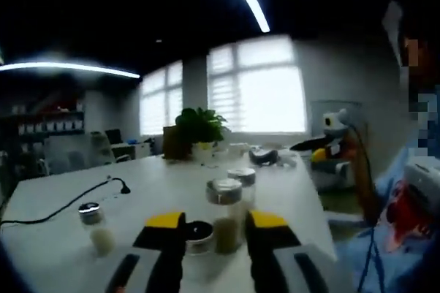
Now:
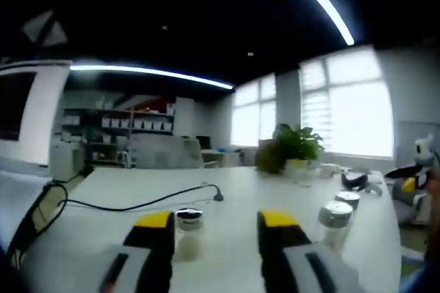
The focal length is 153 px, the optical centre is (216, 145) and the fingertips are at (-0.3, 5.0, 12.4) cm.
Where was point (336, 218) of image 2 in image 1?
[225, 195]
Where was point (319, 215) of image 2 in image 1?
[207, 195]
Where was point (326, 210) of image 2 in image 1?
[212, 189]
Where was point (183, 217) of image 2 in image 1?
[83, 212]
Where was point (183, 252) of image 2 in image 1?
[98, 248]
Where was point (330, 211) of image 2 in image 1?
[216, 189]
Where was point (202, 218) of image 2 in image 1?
[101, 211]
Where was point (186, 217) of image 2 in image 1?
[85, 211]
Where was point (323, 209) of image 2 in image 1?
[209, 187]
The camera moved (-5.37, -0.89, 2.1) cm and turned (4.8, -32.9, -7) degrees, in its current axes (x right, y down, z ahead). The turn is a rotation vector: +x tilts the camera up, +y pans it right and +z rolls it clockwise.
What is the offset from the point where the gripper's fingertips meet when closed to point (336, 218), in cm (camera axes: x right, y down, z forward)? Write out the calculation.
Same point in image 1: (225, 195)
Lens distortion: too large to triangulate
Depth ≈ 14.0 cm
Right of the camera ≈ 16.1 cm
Down from the camera ≈ 9.8 cm
From the fingertips = (right, down, depth) − fingertips = (16.1, 9.8, 14.0) − (-0.3, 5.0, 12.4) = (16.4, 4.8, 1.6) cm
Between the fingers? no
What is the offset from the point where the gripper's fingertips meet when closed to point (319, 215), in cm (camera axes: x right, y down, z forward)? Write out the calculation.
Same point in image 1: (207, 195)
Lens distortion: too large to triangulate
Depth ≈ 16.8 cm
Right of the camera ≈ 15.0 cm
Down from the camera ≈ 10.2 cm
From the fingertips = (right, down, depth) − fingertips = (15.0, 10.2, 16.8) − (-0.3, 5.0, 12.4) = (15.3, 5.2, 4.4) cm
Between the fingers? no
